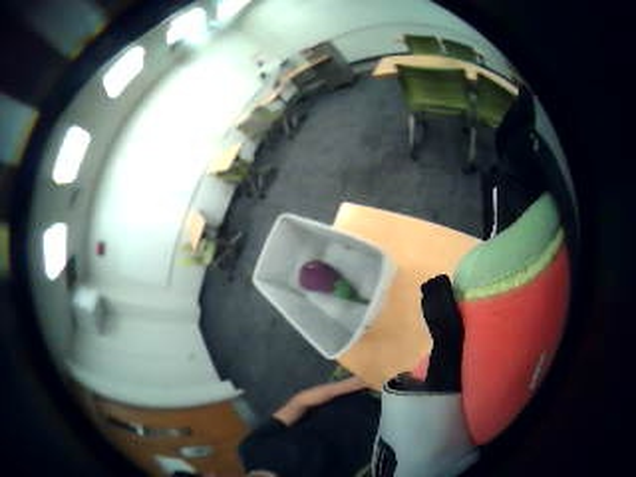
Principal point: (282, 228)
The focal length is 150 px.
* **nearer to lens (pixel (420, 215) / pixel (195, 309)):** pixel (420, 215)
* **farthest of pixel (211, 120) and pixel (189, 279):** pixel (189, 279)
* **farther from viewpoint pixel (227, 175) vs pixel (253, 154):** pixel (253, 154)
* **Euclidean pixel (227, 175)–pixel (211, 120) (feet):** 4
* **range to pixel (255, 90) (feet):** 8
